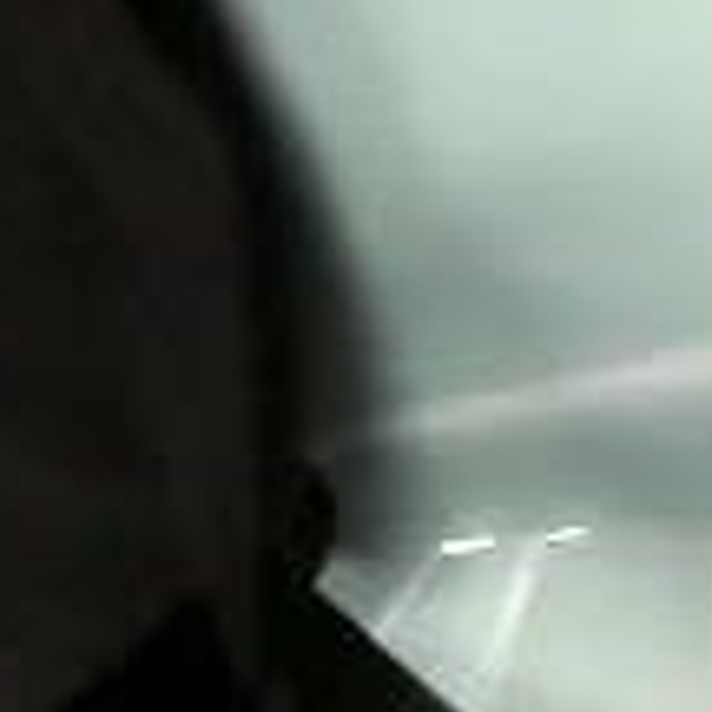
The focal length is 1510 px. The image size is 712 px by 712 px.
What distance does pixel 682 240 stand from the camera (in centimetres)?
14.7

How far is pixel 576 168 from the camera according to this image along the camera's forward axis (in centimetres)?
14.7

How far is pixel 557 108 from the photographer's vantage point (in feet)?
0.47

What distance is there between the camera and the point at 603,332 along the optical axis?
6.23 inches

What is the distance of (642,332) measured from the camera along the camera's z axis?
0.16 metres

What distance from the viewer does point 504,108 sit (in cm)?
14.6

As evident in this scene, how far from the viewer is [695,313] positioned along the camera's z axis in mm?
151
